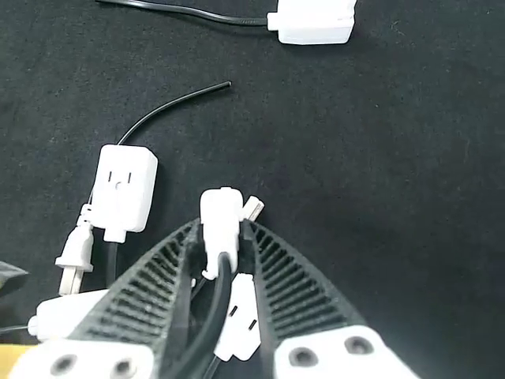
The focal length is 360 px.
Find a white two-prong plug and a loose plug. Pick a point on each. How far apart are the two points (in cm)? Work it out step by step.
White two-prong plug: at (220, 217), depth: about 12.9 cm
Loose plug: at (70, 261), depth: about 19.6 cm
Difference across the image: about 9.2 cm
Depth difference = 19.6 - 12.9 = 6.7 cm
Straight-line distance = sqrt(difference across the image^2 + depth difference^2) = sqrt(9.2^2 + 6.7^2) = 11.4 cm
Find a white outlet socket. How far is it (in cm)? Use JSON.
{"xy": [123, 188], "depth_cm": 20.6}
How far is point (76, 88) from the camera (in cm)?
24.9
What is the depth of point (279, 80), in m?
0.24
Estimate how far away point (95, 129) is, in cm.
23.9
